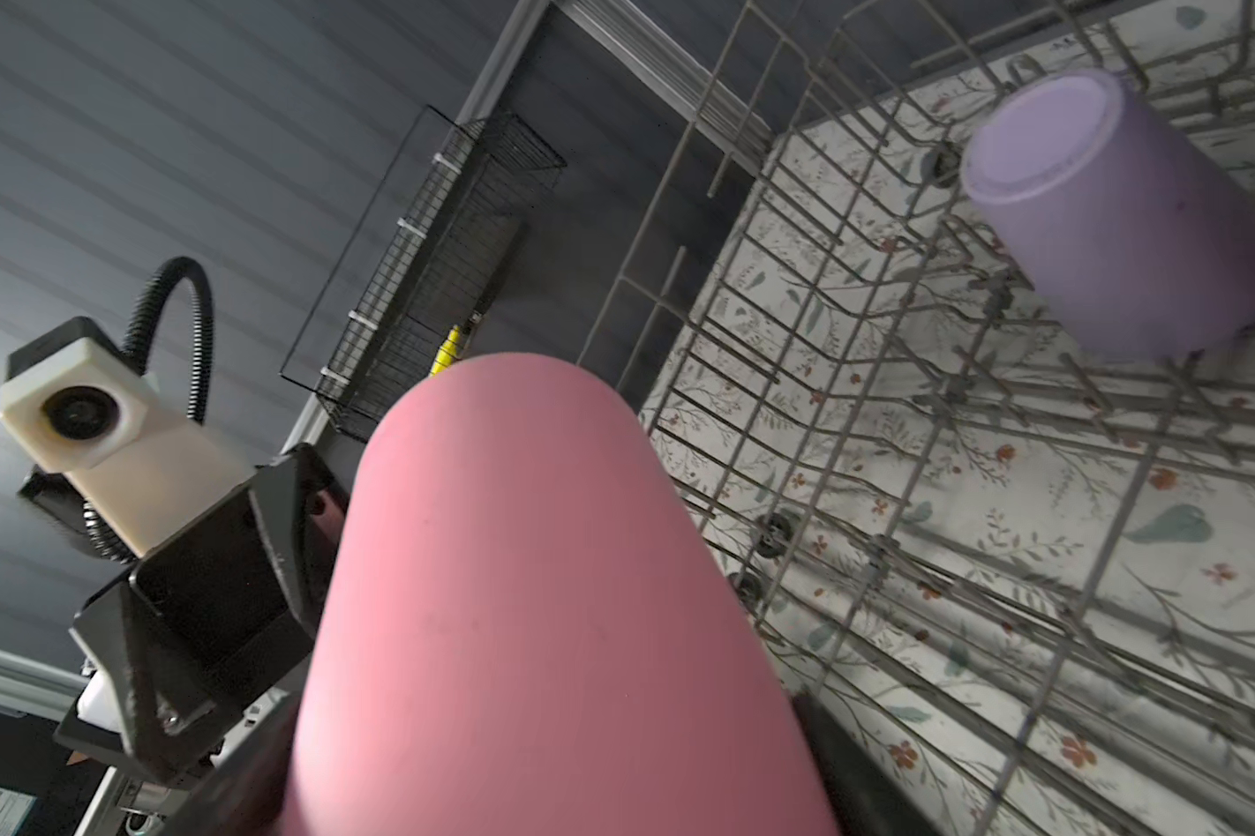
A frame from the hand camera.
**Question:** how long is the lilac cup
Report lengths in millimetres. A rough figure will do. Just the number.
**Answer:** 145

